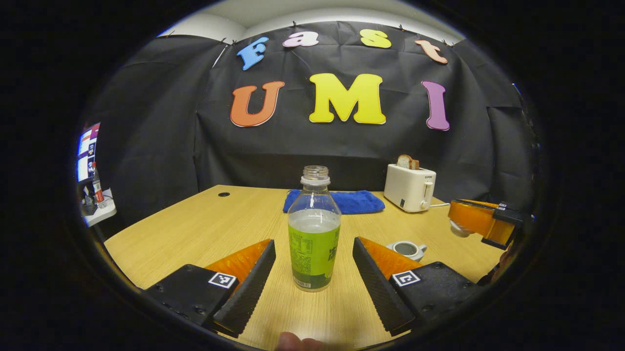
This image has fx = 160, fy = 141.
**How long would a straight line from the teapot located at (408, 249) to the tabletop located at (205, 224) be?
Options: 0.28 m | 0.46 m**
0.46 m

**Work out how far the surface at (186, 171) is from the bottle located at (313, 228).
Options: 0.53 m | 1.46 m | 0.88 m | 0.32 m**
0.88 m

**From the camera's point of view, which is nearer: the bottle located at (313, 228) or the tabletop located at (205, 224)?
Options: the bottle | the tabletop**
the bottle

**farther from camera: the teapot located at (408, 249) than the surface at (186, 171)?
Options: No | Yes**
No

**please estimate depth for the surface at (197, 214)
Options: 0.37 m | 0.19 m**
0.37 m

**what depth is the surface at (370, 112) at
Options: 1.15 m | 0.57 m | 0.81 m | 0.41 m**
0.57 m

**I'm wondering how far the surface at (308, 223) is from the surface at (381, 188).
Options: 1.42 m | 0.60 m | 0.39 m | 0.92 m**
0.60 m

